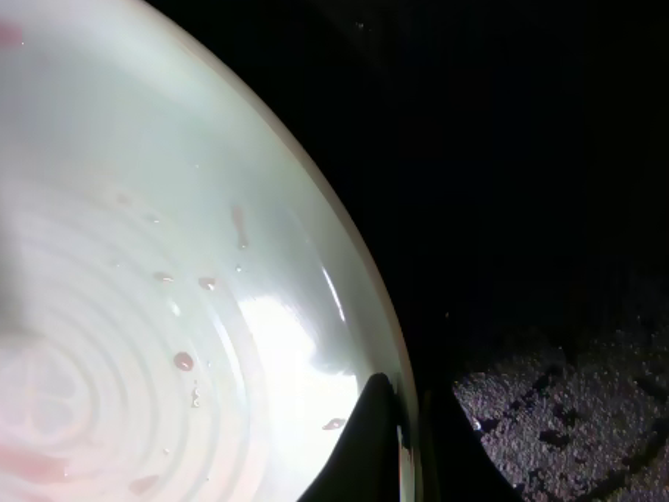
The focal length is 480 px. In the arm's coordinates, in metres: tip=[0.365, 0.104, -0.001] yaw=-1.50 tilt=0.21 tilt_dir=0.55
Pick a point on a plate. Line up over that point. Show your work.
Plate: at (121, 267)
Spot straight below the gripper: (393, 410)
Offset right in the image ≈ -0.057 m
Offset up in the image ≈ 0.027 m
Image right, in the arm's axes = (cos(yaw), sin(yaw)) = (cos(-1.50), sin(-1.50)) = (0.071, -0.997)
Image up, in the arm's axes = (-sin(yaw), cos(yaw)) = (0.997, 0.071)
Move = offset right × image right + offset up × image up = -0.057 × (0.071, -0.997) + 0.027 × (0.997, 0.071) = (0.023, 0.059) m
New position = tip + move = (0.365, 0.104) + (0.023, 0.059) = (0.388, 0.163) m
Length of the move = √(0.023² + 0.059²) = 0.063 m
Lined up already (within 0.02 m)? 0.063 ≥ 0.02, so no
